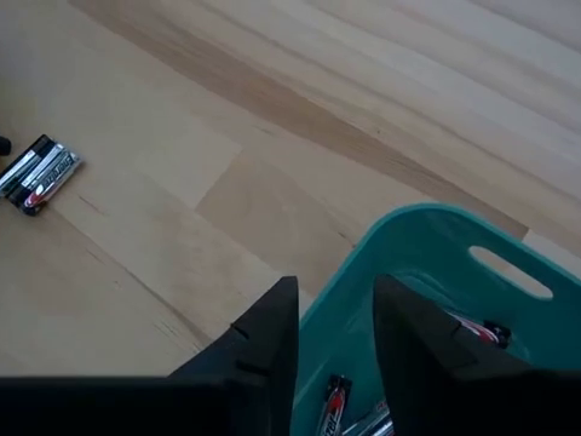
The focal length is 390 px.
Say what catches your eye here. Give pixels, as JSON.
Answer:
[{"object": "teal bin", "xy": [447, 304]}]

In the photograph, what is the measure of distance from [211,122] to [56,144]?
9.2cm

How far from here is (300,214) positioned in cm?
21.2

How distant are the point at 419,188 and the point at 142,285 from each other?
156 millimetres

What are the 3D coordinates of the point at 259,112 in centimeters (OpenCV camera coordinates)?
(-1.8, -6.3, 23.5)

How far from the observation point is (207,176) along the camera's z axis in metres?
0.225

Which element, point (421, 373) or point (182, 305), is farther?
point (182, 305)

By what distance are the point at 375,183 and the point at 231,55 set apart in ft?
0.408

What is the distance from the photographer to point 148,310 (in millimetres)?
204

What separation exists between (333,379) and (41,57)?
0.277m

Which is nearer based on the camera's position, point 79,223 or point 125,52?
point 79,223

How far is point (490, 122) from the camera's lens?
0.713ft

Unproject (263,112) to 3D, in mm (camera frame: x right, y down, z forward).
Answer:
(-16, -63, 234)

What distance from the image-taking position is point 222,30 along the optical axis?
0.257 meters

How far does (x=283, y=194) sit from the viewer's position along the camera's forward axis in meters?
0.217

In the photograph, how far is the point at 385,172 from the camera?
21.4 centimetres

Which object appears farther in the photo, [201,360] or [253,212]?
[253,212]

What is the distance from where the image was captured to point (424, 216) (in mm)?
149
